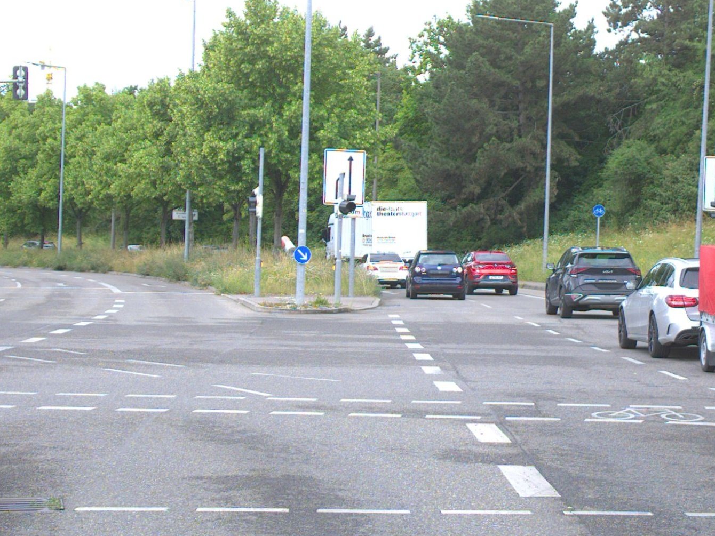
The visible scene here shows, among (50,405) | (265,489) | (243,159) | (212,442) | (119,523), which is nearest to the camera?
(119,523)

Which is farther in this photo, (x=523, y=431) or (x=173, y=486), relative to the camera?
(x=523, y=431)

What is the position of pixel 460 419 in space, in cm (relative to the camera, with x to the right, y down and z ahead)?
(91, 132, 1604)

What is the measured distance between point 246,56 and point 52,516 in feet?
176

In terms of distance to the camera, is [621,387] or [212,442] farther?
[621,387]

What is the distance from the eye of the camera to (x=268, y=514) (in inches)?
403

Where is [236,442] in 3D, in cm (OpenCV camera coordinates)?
(-91, 130, 1377)

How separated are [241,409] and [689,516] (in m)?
7.06

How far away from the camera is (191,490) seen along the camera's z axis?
36.5ft

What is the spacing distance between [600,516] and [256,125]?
51.8 m

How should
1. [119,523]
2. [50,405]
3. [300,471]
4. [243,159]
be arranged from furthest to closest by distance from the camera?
[243,159] > [50,405] > [300,471] > [119,523]

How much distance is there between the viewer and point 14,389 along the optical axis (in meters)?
18.8

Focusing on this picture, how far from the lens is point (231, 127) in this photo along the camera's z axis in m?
61.2

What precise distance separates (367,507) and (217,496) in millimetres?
958

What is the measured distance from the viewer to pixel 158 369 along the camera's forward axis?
22.2 m

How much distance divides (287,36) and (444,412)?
46.4m

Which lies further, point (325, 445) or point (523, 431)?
point (523, 431)

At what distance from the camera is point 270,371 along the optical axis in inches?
882

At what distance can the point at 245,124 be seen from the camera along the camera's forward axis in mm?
61870

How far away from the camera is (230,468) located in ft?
39.8

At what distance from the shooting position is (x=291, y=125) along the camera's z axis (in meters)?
60.8

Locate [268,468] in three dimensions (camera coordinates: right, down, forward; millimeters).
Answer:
(-601, 1339, 12319)

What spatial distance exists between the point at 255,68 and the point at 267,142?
133 inches
